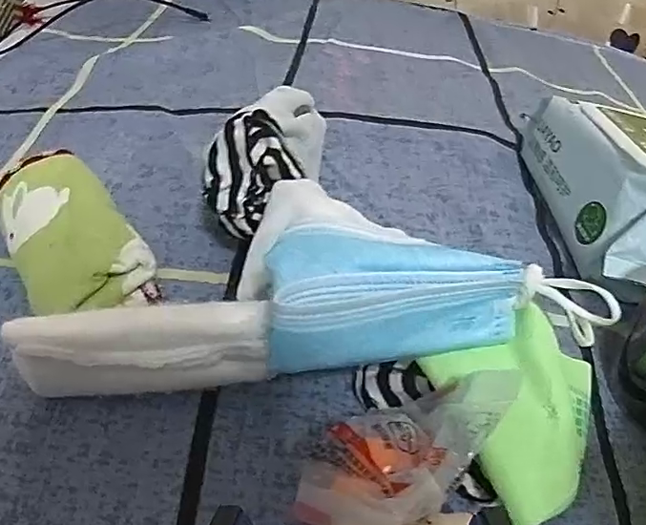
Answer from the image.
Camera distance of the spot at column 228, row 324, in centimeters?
20.1 centimeters
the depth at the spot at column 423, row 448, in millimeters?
162 millimeters
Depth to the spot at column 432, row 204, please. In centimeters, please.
32.8 centimeters
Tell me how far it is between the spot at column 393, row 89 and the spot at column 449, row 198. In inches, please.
5.6 inches
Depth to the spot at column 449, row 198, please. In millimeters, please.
332 millimeters
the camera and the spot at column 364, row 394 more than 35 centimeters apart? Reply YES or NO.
NO
